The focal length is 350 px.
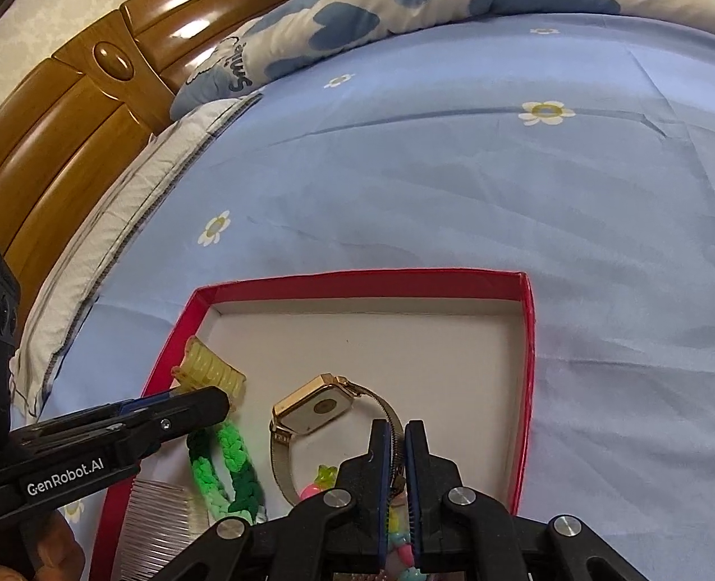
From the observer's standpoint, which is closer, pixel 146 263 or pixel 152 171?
pixel 146 263

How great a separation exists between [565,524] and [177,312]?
301 millimetres

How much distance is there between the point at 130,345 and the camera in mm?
286

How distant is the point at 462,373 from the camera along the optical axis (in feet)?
0.452

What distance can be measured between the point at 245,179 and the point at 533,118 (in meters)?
0.302

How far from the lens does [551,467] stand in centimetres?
10.0

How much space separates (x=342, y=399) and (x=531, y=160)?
189 mm

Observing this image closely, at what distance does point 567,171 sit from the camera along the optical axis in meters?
0.180

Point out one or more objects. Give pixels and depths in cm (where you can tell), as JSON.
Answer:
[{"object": "wooden headboard", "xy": [66, 106]}, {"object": "gold watch", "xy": [314, 404], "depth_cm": 13.9}]

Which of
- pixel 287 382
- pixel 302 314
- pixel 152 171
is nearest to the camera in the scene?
pixel 287 382

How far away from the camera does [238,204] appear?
340 millimetres

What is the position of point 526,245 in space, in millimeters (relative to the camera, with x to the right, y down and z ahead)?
(86, -25, 163)

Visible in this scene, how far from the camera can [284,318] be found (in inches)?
8.00

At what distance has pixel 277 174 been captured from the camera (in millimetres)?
339

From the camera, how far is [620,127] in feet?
0.603

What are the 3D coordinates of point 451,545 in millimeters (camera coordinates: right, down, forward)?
(19, 54, 57)

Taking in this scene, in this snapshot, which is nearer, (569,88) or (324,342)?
(324,342)

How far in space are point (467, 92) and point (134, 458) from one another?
1.225ft
